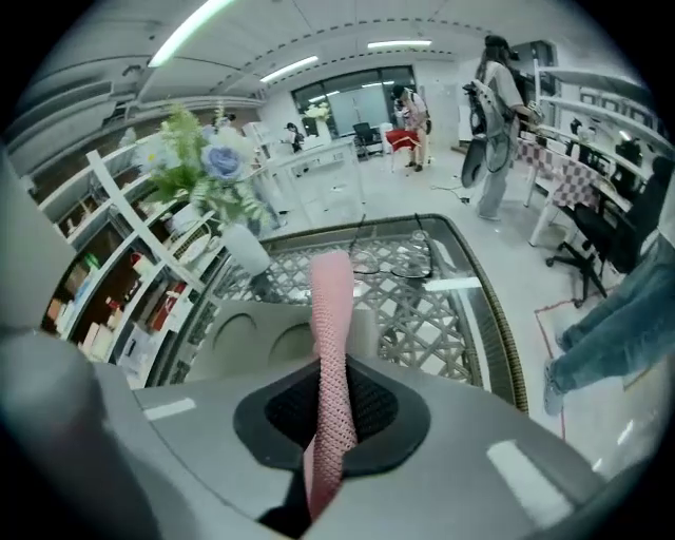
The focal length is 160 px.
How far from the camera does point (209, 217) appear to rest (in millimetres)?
1755

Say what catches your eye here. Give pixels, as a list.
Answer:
- pink cloth (331, 316)

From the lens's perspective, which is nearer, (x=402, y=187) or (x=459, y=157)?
(x=402, y=187)

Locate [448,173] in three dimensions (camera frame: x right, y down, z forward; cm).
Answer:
(180.9, -161.4, 198.7)

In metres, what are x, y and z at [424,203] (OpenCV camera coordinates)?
(0.997, -0.800, 1.571)

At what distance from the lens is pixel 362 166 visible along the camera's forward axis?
325.6 cm

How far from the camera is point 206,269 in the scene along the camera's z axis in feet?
5.74

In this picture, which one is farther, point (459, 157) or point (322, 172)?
point (459, 157)

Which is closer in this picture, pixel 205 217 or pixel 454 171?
pixel 205 217

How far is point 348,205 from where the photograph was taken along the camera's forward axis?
196.7cm

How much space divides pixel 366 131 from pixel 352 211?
134.03 inches

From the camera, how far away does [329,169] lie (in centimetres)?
122.6

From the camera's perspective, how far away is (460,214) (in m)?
1.29

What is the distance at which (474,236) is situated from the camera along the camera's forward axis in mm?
1071

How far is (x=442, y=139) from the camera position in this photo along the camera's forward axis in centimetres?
301.7

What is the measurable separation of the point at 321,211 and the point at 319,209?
0.363 feet

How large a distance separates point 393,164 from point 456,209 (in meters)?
2.20

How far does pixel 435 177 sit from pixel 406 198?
890 mm
